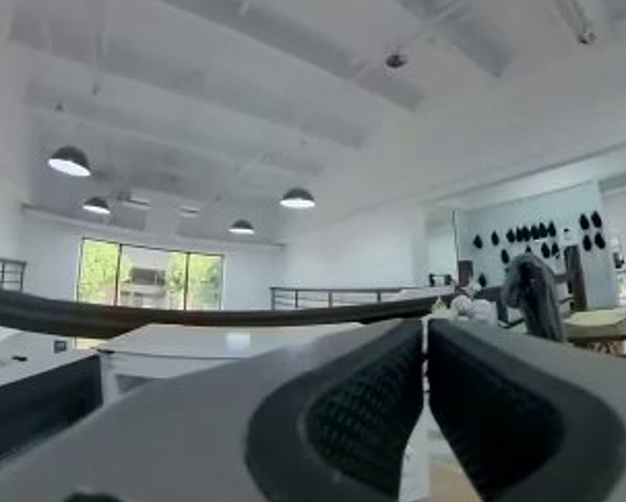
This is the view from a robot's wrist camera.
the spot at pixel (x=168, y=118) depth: 468.6 cm
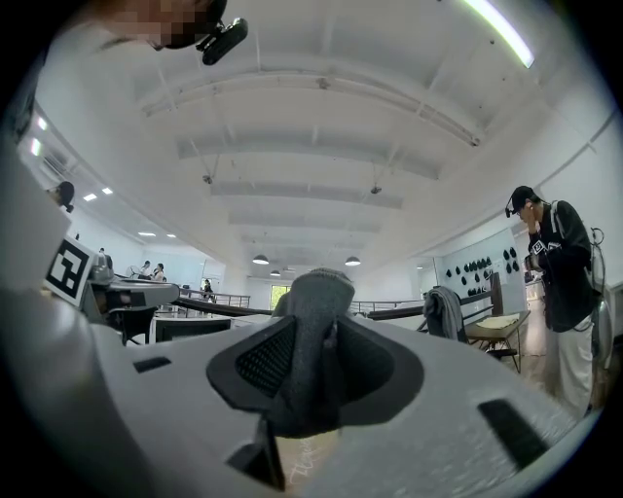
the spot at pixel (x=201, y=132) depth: 184.7 cm
